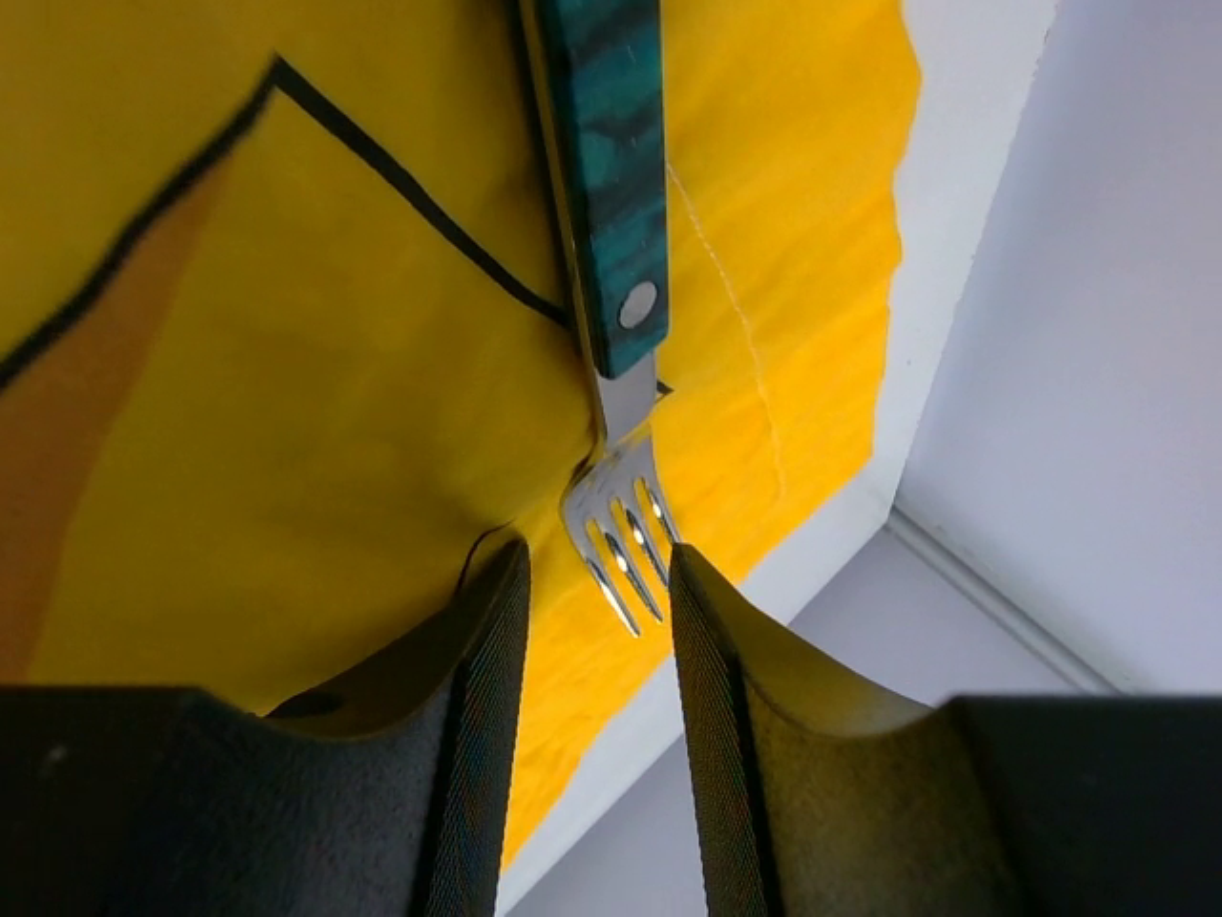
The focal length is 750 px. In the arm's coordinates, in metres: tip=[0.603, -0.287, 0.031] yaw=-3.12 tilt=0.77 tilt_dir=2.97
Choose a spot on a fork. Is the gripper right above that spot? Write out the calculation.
Fork: at (592, 48)
Going straight down, the gripper lands at: (573, 532)
Error right in the image: about 0.004 m
Error up in the image: about 0.098 m
Image right, in the arm's axes = (cos(yaw), sin(yaw)) = (cos(-3.12), sin(-3.12)) = (-1.000, -0.022)
Image up, in the arm's axes = (-sin(yaw), cos(yaw)) = (0.022, -1.000)
Move = error right * image right + error up * image up = 0.004 * (-1.000, -0.022) + 0.098 * (0.022, -1.000) = (-0.002, -0.098) m
Target = tip + move = (0.603, -0.287) + (-0.002, -0.098) = (0.601, -0.385) m
Length of the move = sqrt((-0.002)^2 + (-0.098)^2) = 0.098 m
Lined up (within 0.02 m)? 0.098 >= 0.02, so no
